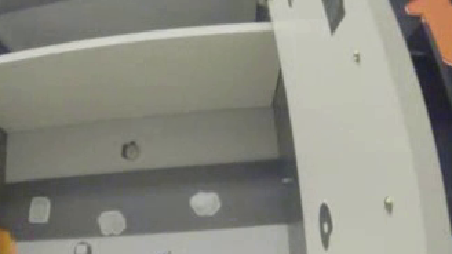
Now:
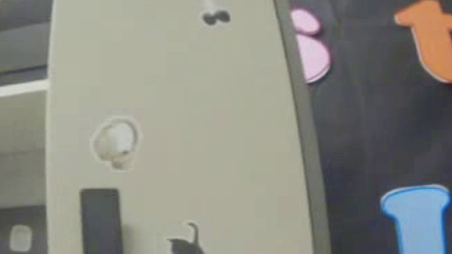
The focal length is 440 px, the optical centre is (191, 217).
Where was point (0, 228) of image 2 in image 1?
[20, 200]
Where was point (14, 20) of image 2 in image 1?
out of view
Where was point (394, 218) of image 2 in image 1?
hidden
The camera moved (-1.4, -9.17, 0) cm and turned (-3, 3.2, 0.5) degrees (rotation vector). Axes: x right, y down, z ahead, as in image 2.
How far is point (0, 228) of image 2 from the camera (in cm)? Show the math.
Same point in image 1: (20, 200)
Lens distortion: too large to triangulate
Depth by eye ≈ 72.0 cm
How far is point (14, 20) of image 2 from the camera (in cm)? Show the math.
Same point in image 1: out of view, so can't triangulate
Depth by eye ≈ 55.2 cm
